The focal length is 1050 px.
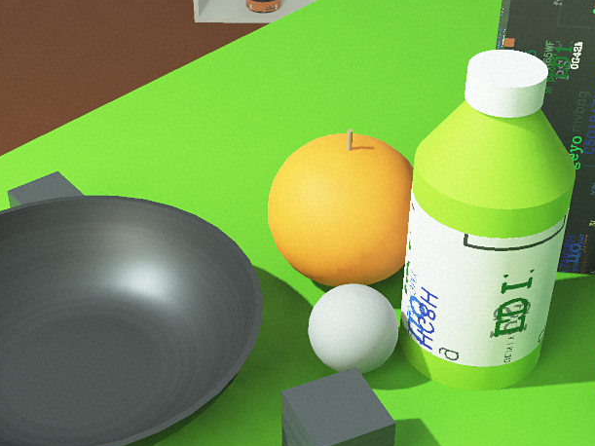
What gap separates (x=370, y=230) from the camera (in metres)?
0.473

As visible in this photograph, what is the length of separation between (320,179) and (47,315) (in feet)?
0.475

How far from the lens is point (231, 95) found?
0.667 meters

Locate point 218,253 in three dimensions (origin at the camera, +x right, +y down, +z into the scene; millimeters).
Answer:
(-37, 14, 484)

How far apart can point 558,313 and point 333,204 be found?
0.124 meters

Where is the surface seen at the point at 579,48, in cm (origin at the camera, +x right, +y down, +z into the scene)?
(12.1, -7.5, 45.4)

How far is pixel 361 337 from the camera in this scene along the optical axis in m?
0.444

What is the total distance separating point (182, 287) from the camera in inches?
19.40

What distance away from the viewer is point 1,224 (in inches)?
19.53

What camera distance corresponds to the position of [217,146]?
61.9cm

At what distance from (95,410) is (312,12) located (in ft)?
1.336

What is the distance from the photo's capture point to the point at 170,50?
2361 millimetres

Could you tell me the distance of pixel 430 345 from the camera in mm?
457

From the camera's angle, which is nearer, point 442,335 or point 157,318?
point 442,335

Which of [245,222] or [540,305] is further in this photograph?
[245,222]

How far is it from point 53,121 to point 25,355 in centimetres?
170.5

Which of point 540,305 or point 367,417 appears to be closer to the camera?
point 367,417
